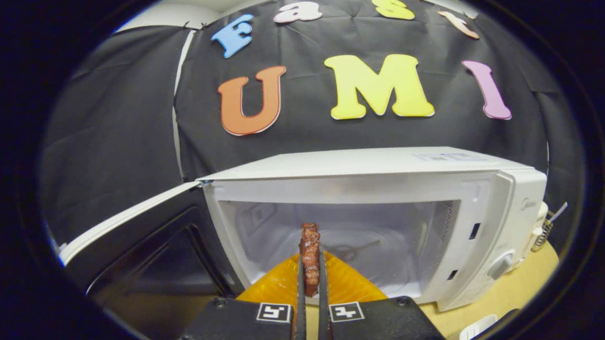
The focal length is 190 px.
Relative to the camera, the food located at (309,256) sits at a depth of 0.121 m.
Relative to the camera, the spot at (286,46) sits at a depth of 0.559 m.
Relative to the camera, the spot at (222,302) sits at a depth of 0.059 m.
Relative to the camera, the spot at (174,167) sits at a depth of 0.766 m.
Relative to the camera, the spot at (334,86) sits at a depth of 0.554 m.
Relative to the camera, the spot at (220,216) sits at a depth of 0.226 m.
